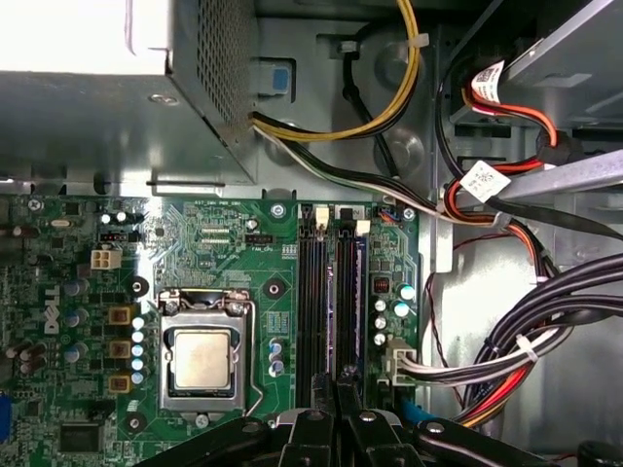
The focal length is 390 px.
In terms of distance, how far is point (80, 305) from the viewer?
8.26 inches

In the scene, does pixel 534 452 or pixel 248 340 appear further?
pixel 534 452

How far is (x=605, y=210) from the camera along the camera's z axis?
0.182m

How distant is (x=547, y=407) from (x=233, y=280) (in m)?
0.207

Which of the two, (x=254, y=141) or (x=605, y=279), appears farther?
(x=254, y=141)

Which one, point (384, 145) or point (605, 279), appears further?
point (384, 145)

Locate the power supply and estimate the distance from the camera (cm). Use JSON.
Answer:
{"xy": [97, 125], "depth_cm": 10.8}

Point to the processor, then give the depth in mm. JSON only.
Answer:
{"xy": [199, 358], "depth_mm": 206}

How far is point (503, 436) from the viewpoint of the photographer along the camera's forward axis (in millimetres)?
235

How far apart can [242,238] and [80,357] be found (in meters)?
0.109

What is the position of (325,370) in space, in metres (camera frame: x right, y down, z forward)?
(0.008, 0.071, 0.209)

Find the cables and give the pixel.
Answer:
(544, 316)

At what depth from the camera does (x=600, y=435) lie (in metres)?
0.237

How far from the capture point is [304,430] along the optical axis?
0.319 ft

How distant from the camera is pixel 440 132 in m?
0.159

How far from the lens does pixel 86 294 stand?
0.210 m

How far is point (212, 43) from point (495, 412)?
178 mm

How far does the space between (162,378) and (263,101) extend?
0.541 ft

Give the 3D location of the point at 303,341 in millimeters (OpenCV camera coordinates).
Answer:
(-4, 56, 209)

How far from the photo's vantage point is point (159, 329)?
208mm
